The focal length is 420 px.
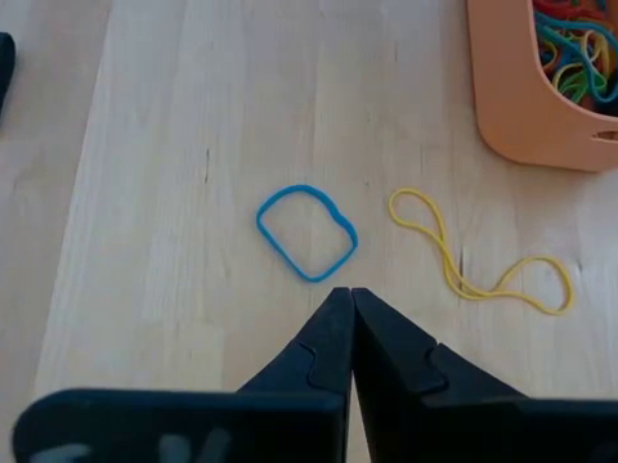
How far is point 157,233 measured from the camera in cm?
23.5

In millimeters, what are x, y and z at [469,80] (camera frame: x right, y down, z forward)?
(118, -111, 309)

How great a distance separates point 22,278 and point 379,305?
0.207 m

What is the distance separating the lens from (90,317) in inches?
8.50

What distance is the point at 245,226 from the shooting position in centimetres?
24.6

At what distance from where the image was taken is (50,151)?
237 mm

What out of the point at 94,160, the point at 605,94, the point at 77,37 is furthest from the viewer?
the point at 605,94

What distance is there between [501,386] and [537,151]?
0.250 meters

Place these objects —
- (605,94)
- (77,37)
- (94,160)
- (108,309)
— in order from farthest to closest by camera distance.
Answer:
(605,94) > (77,37) > (94,160) > (108,309)

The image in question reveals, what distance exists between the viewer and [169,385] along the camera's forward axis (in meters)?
0.214

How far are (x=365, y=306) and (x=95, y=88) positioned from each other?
0.786 ft

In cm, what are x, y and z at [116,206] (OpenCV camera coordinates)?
(-11.0, -1.4, 23.5)

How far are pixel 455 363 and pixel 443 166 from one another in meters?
0.236

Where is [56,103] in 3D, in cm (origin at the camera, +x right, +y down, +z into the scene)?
(-15.2, -7.7, 24.5)

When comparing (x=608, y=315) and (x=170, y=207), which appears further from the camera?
(x=608, y=315)

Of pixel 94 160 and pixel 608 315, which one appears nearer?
pixel 94 160

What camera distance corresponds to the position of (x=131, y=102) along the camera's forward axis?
25.5cm

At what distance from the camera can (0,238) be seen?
8.60 inches

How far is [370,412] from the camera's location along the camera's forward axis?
0.083 m

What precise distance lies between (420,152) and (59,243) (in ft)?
0.746

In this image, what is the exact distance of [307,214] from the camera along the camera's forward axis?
25.5 cm

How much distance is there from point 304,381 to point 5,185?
9.50 inches

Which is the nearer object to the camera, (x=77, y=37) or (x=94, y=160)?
(x=94, y=160)
